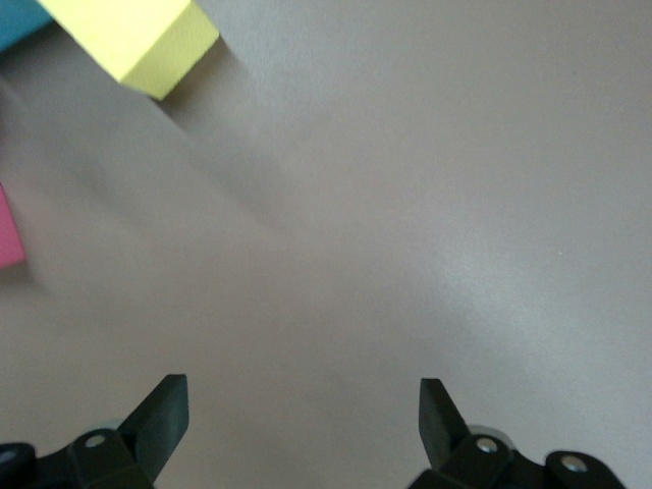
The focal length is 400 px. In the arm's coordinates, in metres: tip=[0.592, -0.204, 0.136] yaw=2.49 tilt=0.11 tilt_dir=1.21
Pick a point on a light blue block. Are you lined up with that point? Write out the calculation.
Light blue block: at (23, 17)
Where the gripper would land: (309, 294)
Error right in the image ≈ -0.173 m
Error up in the image ≈ 0.190 m
Image right, in the arm's axes = (cos(yaw), sin(yaw)) = (cos(2.49), sin(2.49)) = (-0.795, 0.606)
Image up, in the arm's axes = (-sin(yaw), cos(yaw)) = (-0.606, -0.795)
Move = error right × image right + error up × image up = -0.173 × (-0.795, 0.606) + 0.190 × (-0.606, -0.795) = (0.022, -0.256) m
Goal = tip + move = (0.592, -0.204) + (0.022, -0.256) = (0.614, -0.460) m
Distance to move = √(0.022² + (-0.256)²) = 0.257 m
Lined up (within 0.02 m)? 0.257 ≥ 0.02, so no
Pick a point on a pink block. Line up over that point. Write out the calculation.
Pink block: at (12, 254)
Where the gripper would land: (309, 294)
Error right in the image ≈ -0.212 m
Error up in the image ≈ 0.039 m
Image right, in the arm's axes = (cos(yaw), sin(yaw)) = (cos(2.49), sin(2.49)) = (-0.795, 0.606)
Image up, in the arm's axes = (-sin(yaw), cos(yaw)) = (-0.606, -0.795)
Move = error right × image right + error up × image up = -0.212 × (-0.795, 0.606) + 0.039 × (-0.606, -0.795) = (0.145, -0.159) m
Goal = tip + move = (0.592, -0.204) + (0.145, -0.159) = (0.737, -0.363) m
Distance to move = √(0.145² + (-0.159)²) = 0.215 m
Lined up before the move (within 0.02 m)? 0.215 ≥ 0.02, so no
